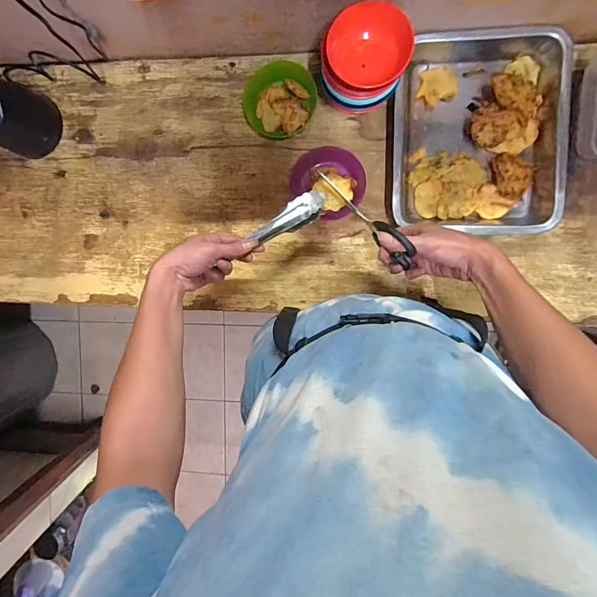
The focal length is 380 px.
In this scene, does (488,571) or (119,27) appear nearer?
(488,571)

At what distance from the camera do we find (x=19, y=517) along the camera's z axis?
3.286 feet

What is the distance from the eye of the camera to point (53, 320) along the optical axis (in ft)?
4.718

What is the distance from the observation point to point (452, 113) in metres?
0.633

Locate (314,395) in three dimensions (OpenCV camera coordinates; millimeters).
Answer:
(10, 76, 310)

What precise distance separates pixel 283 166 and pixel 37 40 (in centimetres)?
44.4

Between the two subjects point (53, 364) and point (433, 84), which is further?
point (53, 364)

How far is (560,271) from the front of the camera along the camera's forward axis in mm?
657

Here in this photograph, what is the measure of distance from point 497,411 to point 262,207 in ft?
1.582

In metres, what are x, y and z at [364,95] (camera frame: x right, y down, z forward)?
(0.095, -0.303, 0.560)

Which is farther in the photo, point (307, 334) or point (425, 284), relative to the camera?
point (425, 284)

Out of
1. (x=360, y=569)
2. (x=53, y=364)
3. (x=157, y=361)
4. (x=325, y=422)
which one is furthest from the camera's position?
(x=53, y=364)

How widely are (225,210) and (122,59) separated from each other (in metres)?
0.327

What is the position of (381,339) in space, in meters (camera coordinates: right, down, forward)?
(0.076, 0.037, 0.374)

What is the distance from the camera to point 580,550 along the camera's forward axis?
0.642 ft

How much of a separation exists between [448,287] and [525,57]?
0.369 metres

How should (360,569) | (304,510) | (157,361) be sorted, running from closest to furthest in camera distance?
(360,569)
(304,510)
(157,361)

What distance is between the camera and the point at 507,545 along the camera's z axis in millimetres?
197

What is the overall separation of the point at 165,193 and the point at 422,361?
526 mm

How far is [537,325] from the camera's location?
443 millimetres

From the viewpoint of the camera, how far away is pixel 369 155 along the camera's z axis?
64.6 cm

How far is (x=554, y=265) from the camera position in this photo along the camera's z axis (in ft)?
2.151

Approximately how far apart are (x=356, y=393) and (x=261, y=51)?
57.0cm
